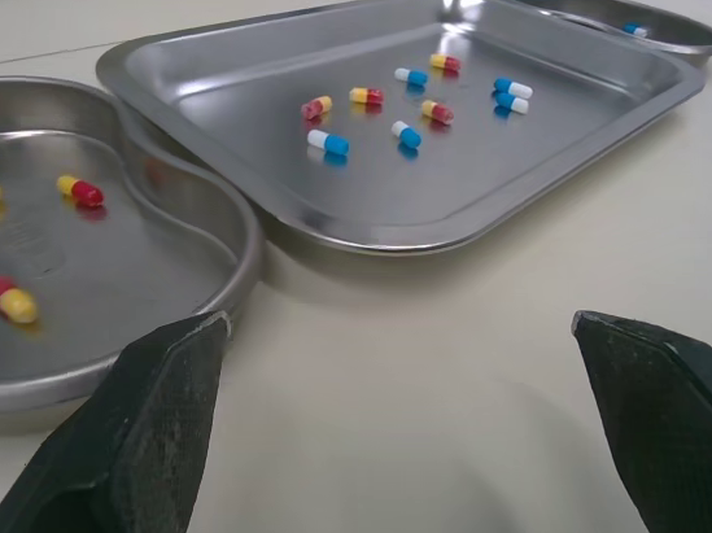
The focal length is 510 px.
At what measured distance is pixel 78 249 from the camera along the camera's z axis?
17.1cm

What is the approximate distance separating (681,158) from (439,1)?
0.225 metres

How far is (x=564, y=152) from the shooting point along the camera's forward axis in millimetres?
212

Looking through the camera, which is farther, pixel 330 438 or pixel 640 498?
pixel 330 438

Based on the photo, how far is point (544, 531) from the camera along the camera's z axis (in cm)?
11.7

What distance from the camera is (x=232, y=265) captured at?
0.164m

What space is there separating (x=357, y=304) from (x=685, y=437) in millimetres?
107

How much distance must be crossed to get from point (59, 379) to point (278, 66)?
25.4 centimetres

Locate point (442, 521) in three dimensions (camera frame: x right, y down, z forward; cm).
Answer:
(2.0, 5.9, 11.7)

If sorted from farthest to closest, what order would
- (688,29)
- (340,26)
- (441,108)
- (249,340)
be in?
1. (688,29)
2. (340,26)
3. (441,108)
4. (249,340)

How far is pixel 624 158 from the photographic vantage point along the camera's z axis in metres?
0.262

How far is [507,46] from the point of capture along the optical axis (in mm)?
386

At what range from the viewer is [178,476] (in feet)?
0.242

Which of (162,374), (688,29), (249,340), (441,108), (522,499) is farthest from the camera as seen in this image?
(688,29)

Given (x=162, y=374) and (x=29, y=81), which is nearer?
(x=162, y=374)

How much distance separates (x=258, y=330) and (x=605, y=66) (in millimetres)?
314

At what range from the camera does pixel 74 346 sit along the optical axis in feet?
0.465

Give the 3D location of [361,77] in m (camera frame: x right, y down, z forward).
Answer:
(0.003, -0.117, 0.320)

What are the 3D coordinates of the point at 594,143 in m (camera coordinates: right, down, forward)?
(0.103, -0.053, 0.220)

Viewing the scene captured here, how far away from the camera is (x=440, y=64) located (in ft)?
1.120

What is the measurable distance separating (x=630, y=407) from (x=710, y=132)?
28.8cm

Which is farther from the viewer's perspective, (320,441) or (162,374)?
(320,441)
